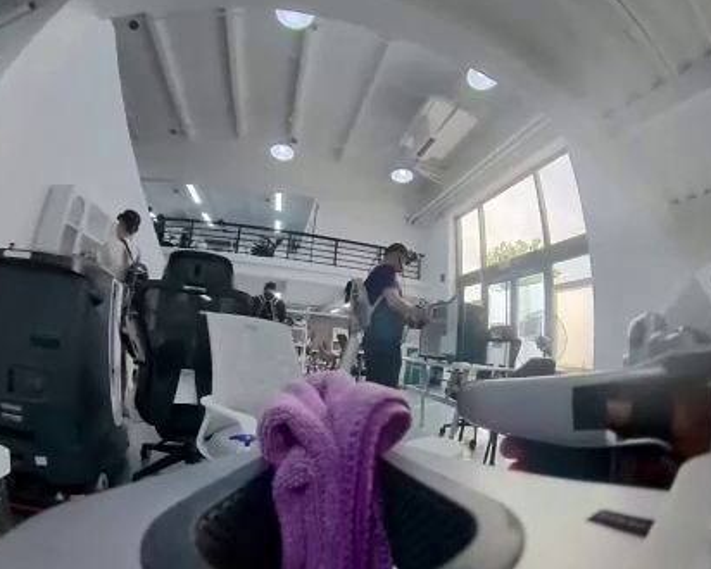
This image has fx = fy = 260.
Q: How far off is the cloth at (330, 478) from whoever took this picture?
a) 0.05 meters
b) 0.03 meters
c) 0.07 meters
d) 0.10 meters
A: c
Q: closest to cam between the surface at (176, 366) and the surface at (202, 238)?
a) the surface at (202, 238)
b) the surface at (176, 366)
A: b
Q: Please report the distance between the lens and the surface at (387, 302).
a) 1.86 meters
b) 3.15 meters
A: a
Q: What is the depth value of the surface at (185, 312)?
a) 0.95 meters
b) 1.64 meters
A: a
